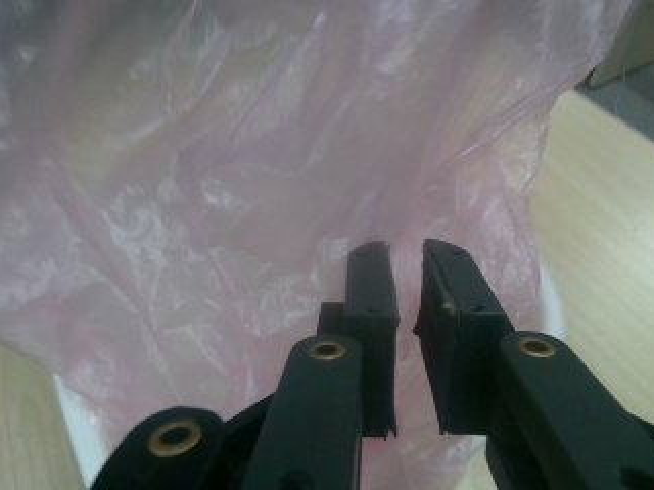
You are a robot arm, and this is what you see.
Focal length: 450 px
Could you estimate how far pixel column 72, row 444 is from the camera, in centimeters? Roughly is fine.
It's roughly 25 cm from the lens.

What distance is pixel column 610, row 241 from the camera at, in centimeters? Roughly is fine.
The camera is 33 cm from pixel column 610, row 241.

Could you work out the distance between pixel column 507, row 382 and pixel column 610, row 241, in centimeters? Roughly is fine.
33 cm

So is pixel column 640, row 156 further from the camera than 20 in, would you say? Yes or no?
No

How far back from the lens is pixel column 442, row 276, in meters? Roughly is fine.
I'd say 0.09 m.

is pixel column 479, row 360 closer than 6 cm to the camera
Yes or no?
No

